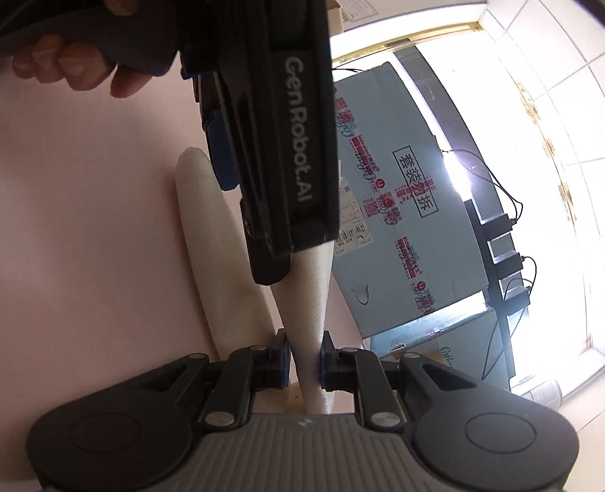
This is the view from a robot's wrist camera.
distance camera to the surface at (x=61, y=263) (centimeters): 7.1
foreground pick, the surface at (x=423, y=147) vs the surface at (x=217, y=371): surface at (x=217, y=371)
depth at the surface at (x=272, y=371) (centimeters): 9.8
depth to the surface at (x=379, y=130) (centimeters): 45.2
viewer distance to the surface at (x=460, y=110) (centimeters): 280.0
